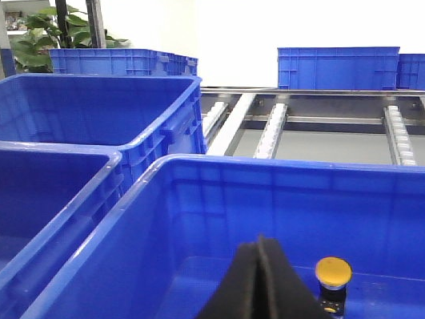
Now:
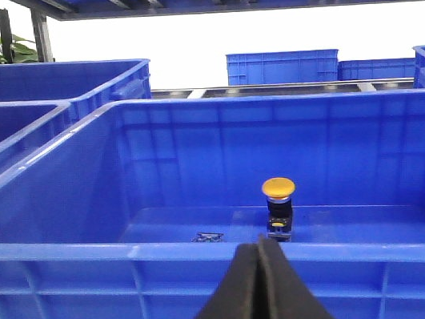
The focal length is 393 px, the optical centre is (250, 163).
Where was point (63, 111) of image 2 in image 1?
[114, 167]
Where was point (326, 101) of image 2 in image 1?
[392, 176]
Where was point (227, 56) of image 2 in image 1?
[279, 49]
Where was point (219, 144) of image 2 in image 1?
[271, 206]
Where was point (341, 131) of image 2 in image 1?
[407, 207]
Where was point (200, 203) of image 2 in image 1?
hidden
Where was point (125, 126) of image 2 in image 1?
[175, 180]
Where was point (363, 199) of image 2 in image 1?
[424, 274]
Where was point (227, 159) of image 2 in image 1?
[278, 221]
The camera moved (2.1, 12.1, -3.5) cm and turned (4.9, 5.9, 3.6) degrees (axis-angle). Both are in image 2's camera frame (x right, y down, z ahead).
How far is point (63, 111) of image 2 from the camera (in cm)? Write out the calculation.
In image 1: (114, 167)
Lens distortion: small
Corrected for the turn = (114, 167) rotated by (-4.9, -5.9, -3.6) degrees = (68, 212)
Disparity in y = 212 − 111 = 101 px
Pixels from centre = 212 − 163 = 49 px
Depth = (focal length × move down − pixels from centre × move ahead) ÷ disparity = (393 × 12.1 − 49 × (-3.5)) ÷ 101 = (4755.3 − (-171.5)) ÷ 101 = 4926.8 ÷ 101 = 48.8 cm
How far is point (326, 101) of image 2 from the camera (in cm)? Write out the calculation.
In image 1: (392, 176)
Lens distortion: small
Corrected for the turn = (392, 176) rotated by (-4.9, -5.9, -3.6) degrees = (350, 201)
Disparity in y = 201 − 101 = 100 px
Pixels from centre = 201 − 163 = 38 px
Depth = (focal length × move down − pixels from centre × move ahead) ÷ disparity = (393 × 12.1 − 38 × (-3.5)) ÷ 100 = (4755.3 − (-133)) ÷ 100 = 4888.3 ÷ 100 = 48.9 cm
